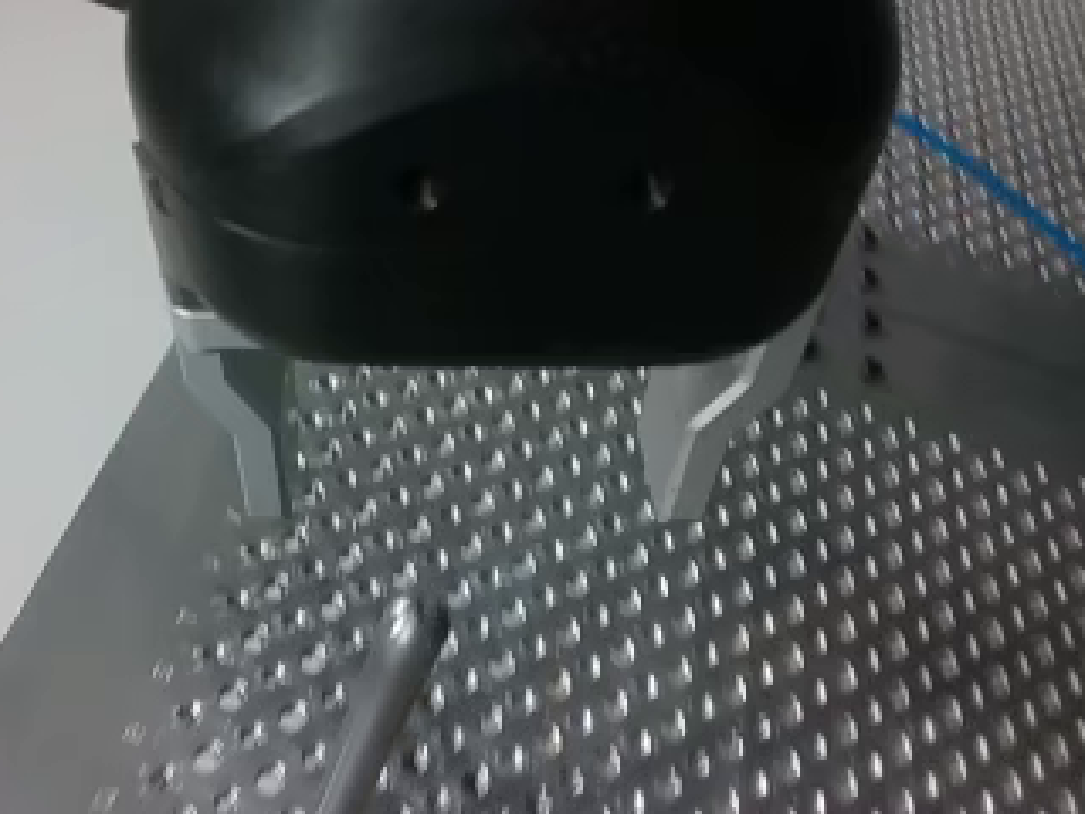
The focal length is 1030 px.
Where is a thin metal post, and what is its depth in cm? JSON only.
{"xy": [381, 703], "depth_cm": 19.5}
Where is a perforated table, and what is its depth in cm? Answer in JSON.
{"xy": [859, 646], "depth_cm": 37.8}
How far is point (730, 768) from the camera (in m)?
0.340
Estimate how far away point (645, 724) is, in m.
0.344
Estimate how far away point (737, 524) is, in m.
0.400
